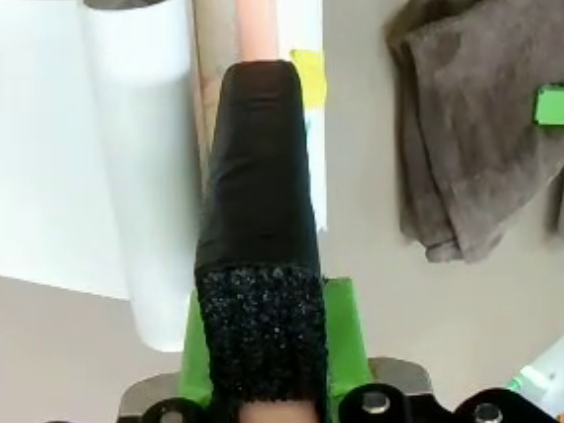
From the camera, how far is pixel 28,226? 22.1 cm
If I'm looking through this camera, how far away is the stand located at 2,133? 20.3 cm
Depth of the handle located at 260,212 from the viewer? 12.4 cm
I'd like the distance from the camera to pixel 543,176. 42.9 cm
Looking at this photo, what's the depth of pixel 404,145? 38.6 cm
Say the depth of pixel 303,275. 11.1 cm
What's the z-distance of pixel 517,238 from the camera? 53.1 cm
